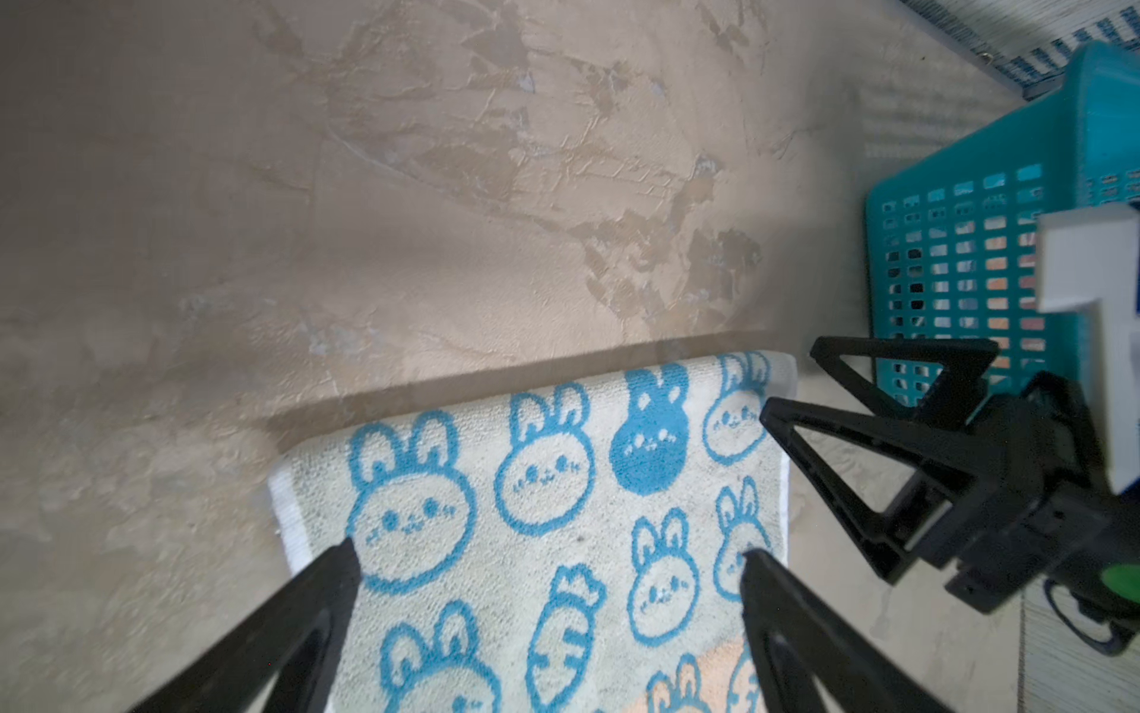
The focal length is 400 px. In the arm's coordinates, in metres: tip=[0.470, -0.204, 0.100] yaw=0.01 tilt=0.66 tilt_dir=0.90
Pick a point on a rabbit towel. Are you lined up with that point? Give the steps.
Rabbit towel: at (552, 521)
Going straight down, the gripper lands at: (462, 486)
Offset right in the image ≈ 0.043 m
Offset up in the image ≈ -0.022 m
Image right, in the arm's axes = (cos(yaw), sin(yaw)) = (cos(0.01), sin(0.01)) = (1.000, 0.010)
Image up, in the arm's axes = (-sin(yaw), cos(yaw)) = (-0.010, 1.000)
Move = offset right × image right + offset up × image up = 0.043 × (1.000, 0.010) + (-0.022) × (-0.010, 1.000) = (0.043, -0.022) m
New position = tip + move = (0.470, -0.204) + (0.043, -0.022) = (0.513, -0.226) m
Distance to move = √(0.043² + (-0.022)²) = 0.048 m
Lined up (within 0.02 m)? 0.048 ≥ 0.02, so no
